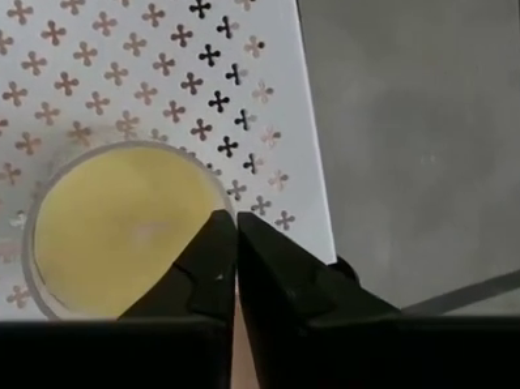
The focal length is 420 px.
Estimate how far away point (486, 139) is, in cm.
147.8
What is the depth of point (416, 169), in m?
1.413
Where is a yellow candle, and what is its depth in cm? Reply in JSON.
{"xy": [116, 223], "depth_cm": 11.4}
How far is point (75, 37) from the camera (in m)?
0.128
